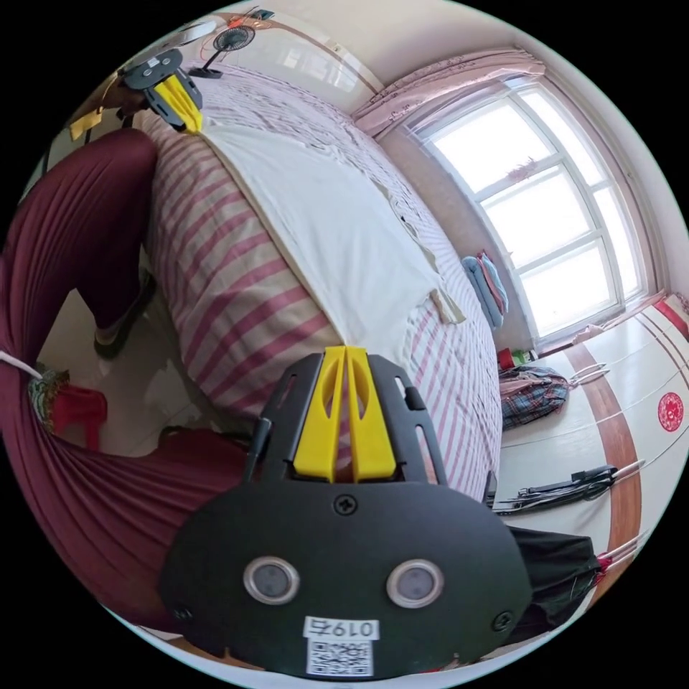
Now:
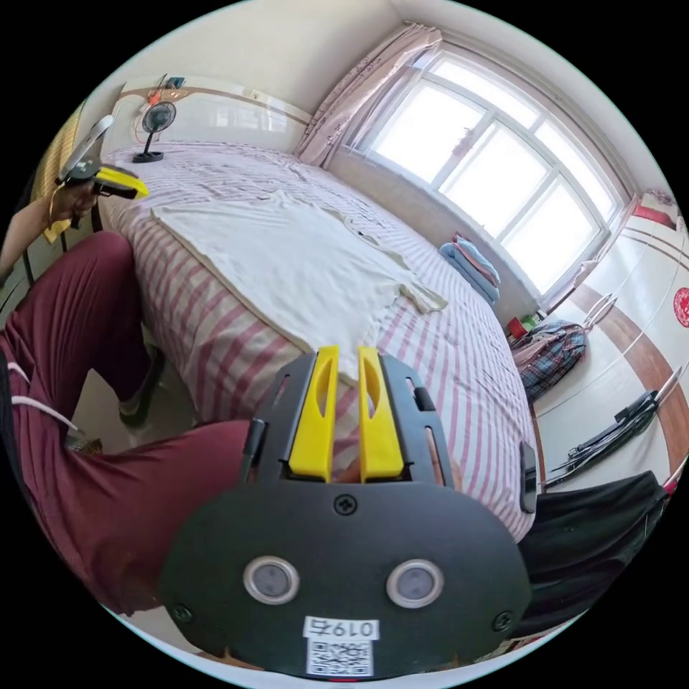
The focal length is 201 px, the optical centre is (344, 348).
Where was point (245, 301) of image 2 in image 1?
[287, 257]
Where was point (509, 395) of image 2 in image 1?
[491, 424]
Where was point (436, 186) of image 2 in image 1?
[479, 198]
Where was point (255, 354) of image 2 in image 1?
[285, 328]
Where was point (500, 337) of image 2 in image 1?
[494, 365]
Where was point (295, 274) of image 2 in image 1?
[342, 242]
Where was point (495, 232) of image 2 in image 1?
[518, 264]
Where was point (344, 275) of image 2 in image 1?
[386, 259]
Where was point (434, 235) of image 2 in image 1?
[461, 244]
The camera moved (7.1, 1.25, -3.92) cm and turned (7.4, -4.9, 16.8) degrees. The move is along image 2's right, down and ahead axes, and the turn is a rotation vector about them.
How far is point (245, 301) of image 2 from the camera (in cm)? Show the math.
Same point in image 1: (287, 257)
Lens distortion: too large to triangulate
Depth by eye ≈ 25.4 cm
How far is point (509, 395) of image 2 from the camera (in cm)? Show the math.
Same point in image 1: (491, 424)
Lens distortion: too large to triangulate
Depth by eye ≈ 51.7 cm
